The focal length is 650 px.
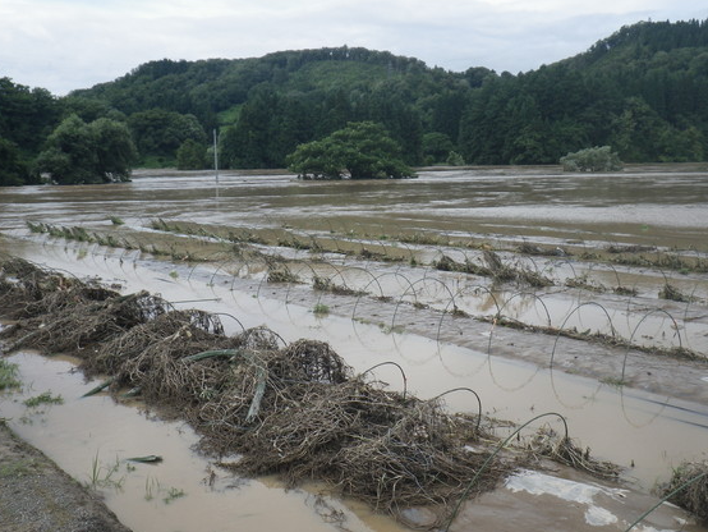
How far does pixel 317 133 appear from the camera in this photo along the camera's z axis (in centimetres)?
6388

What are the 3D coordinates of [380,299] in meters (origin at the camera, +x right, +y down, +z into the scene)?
(0.39, 0.51, 9.79)

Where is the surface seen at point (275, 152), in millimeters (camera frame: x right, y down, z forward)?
(-8033, -11545, 66474)

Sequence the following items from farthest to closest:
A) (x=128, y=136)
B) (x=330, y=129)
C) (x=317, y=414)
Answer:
(x=330, y=129) > (x=128, y=136) > (x=317, y=414)

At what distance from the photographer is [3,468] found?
4137mm

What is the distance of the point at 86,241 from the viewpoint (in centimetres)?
1671

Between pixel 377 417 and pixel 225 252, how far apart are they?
944cm

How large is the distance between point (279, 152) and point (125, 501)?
210 ft

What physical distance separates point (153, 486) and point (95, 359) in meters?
2.66

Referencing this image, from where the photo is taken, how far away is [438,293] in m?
10.4

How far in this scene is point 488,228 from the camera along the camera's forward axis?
733 inches

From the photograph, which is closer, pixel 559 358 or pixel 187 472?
pixel 187 472

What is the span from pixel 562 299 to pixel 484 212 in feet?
43.3

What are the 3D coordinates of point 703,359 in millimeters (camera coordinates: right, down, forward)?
(3647, 981, 6916)

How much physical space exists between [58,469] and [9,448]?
456 millimetres

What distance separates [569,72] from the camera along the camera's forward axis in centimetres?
8016

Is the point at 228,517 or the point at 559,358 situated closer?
the point at 228,517

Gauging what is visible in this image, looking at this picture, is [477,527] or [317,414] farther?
[317,414]

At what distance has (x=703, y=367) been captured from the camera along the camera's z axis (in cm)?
671

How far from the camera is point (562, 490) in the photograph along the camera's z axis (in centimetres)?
435

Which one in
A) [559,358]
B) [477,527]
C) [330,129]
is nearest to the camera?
[477,527]

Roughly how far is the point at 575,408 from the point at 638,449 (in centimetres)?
80

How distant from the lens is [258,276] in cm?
1188
